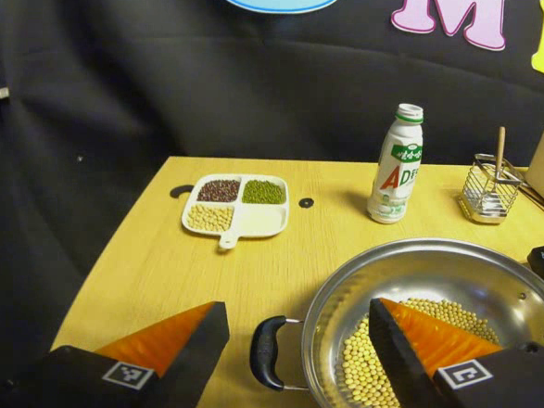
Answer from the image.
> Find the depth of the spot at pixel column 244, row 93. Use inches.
22.3 in
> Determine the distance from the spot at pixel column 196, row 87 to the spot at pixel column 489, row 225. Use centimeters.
64.4 cm
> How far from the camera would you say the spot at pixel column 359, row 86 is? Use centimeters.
57.4 cm
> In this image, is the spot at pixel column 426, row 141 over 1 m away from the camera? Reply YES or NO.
NO
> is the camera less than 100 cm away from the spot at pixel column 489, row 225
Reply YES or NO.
YES
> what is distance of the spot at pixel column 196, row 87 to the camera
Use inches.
21.4 in
